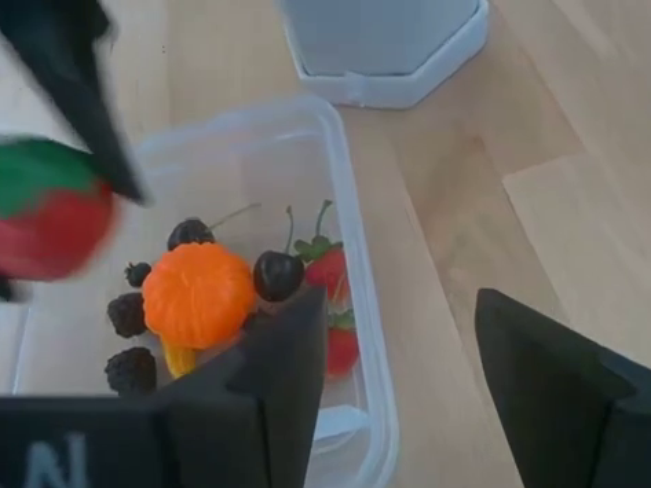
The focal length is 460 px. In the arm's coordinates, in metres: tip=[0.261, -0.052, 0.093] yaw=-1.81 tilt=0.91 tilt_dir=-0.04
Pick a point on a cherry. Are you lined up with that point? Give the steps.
Cherry: pixel (278, 272)
Going straight down, the gripper lands at: (439, 405)
Gap right in the image ≈ -0.067 m
Gap up in the image ≈ 0.057 m
Image right, in the arm's axes = (cos(yaw), sin(yaw)) = (cos(-1.81), sin(-1.81)) = (-0.237, -0.972)
Image up, in the arm's axes = (-sin(yaw), cos(yaw)) = (0.972, -0.237)
Move = gap right × image right + gap up × image up = -0.067 × (-0.237, -0.972) + 0.057 × (0.972, -0.237) = (0.071, 0.052) m
New position = tip + move = (0.261, -0.052) + (0.071, 0.052) = (0.332, 0.000) m
Length of the move = √(0.071² + 0.052²) = 0.088 m
Lined up (within 0.02 m)? 0.088 ≥ 0.02, so no
